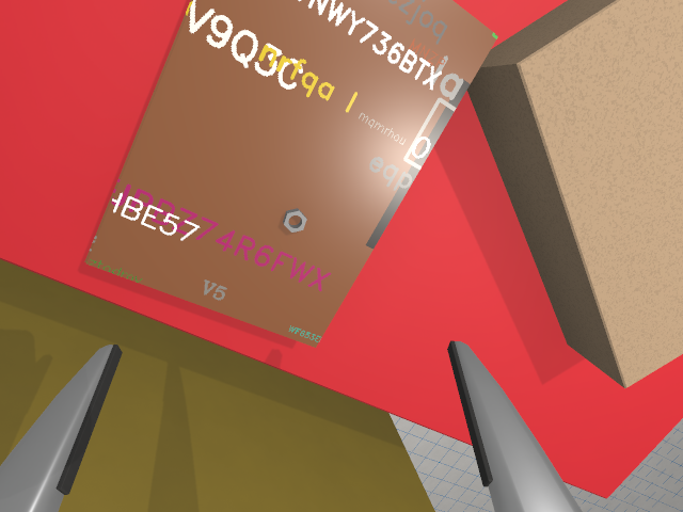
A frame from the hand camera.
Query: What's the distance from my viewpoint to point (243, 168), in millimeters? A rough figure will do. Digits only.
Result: 186
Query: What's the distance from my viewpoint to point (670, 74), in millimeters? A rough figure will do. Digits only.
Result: 188
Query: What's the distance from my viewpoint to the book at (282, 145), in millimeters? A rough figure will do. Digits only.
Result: 187
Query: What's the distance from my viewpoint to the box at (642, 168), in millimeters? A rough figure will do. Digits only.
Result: 202
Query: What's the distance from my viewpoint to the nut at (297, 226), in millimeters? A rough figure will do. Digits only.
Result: 198
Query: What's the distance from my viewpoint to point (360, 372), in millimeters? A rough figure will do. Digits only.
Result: 271
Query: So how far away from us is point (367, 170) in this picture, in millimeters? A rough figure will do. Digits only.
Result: 200
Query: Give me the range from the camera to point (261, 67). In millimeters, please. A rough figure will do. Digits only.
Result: 174
